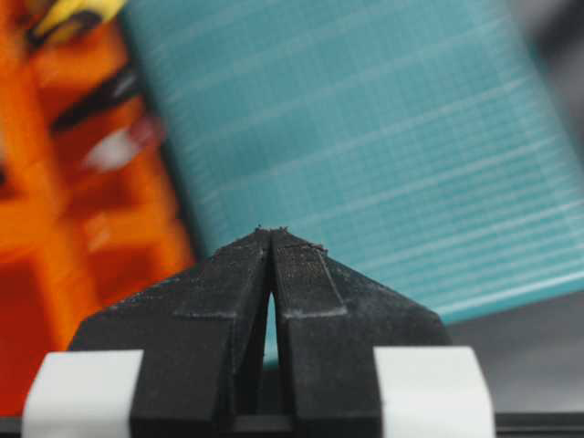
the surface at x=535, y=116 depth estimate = 0.432 meters.
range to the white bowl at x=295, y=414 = Not visible.
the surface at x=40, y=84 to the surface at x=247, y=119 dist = 0.183 meters.
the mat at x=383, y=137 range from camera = 0.465 meters.
